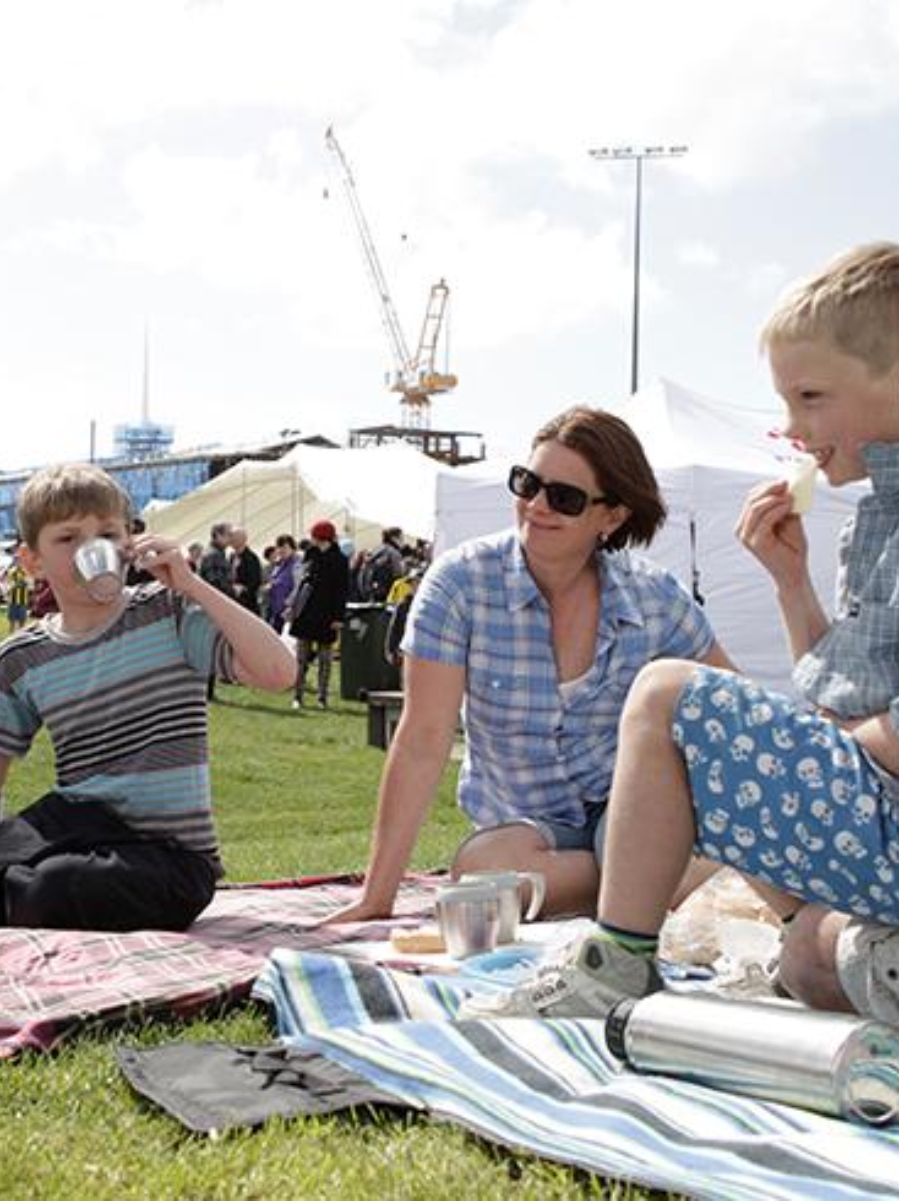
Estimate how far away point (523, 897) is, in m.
3.984
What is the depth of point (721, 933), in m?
3.977
